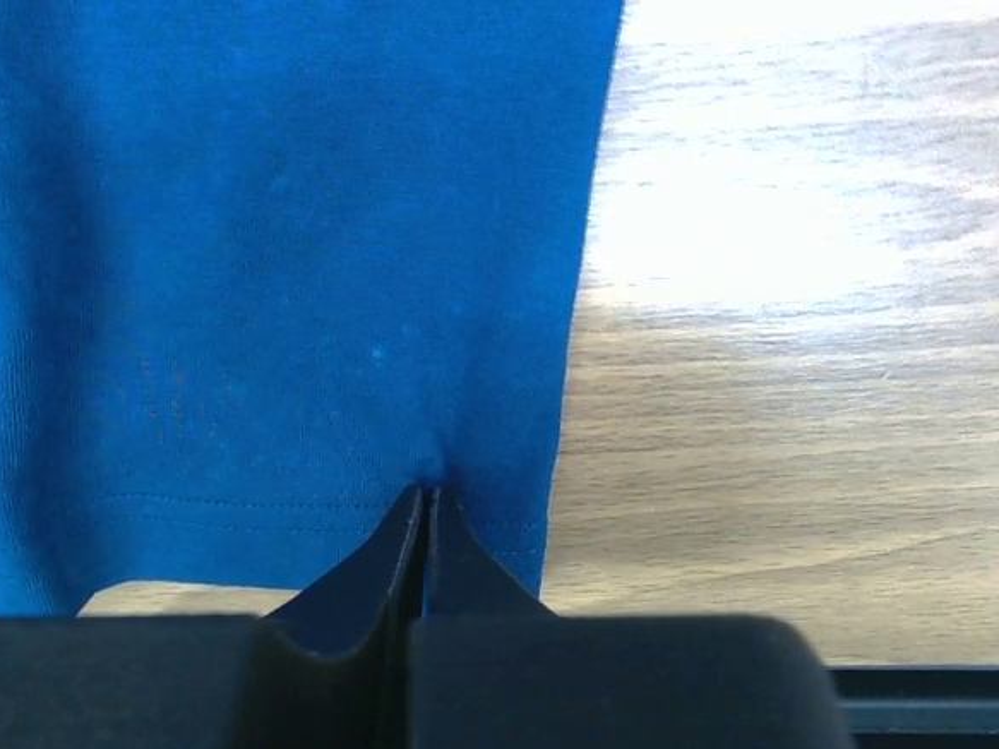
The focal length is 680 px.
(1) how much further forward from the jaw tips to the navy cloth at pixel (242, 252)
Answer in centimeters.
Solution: 2.6 centimeters
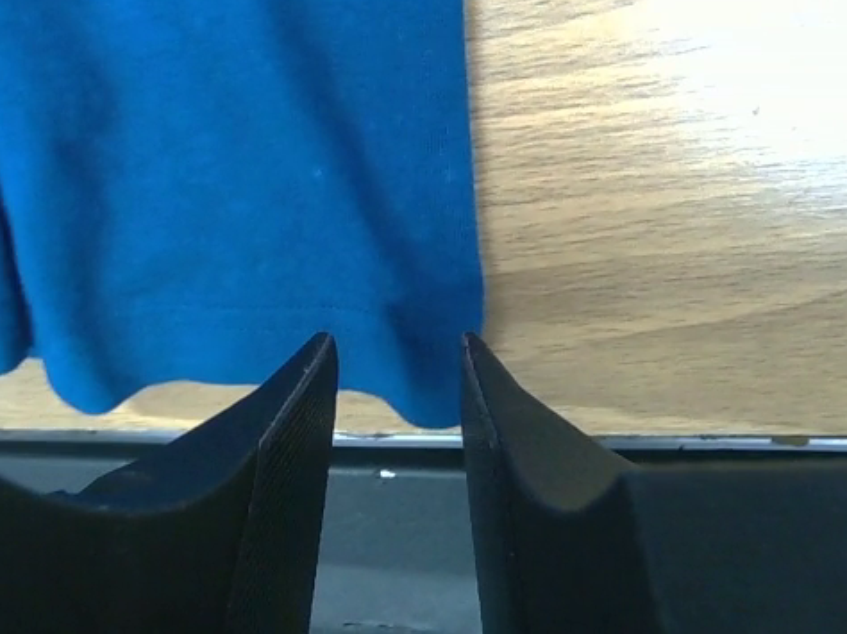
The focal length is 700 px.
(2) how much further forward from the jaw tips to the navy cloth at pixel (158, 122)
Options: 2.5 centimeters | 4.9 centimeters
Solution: 4.9 centimeters
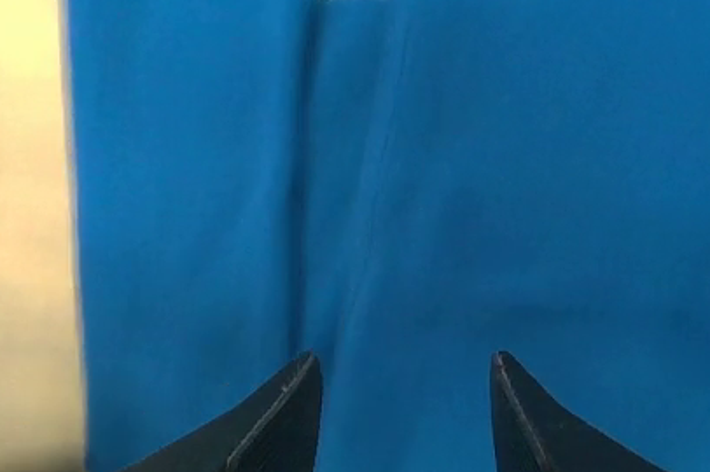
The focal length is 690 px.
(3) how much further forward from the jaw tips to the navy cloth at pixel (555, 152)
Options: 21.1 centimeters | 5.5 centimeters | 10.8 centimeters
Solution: 5.5 centimeters
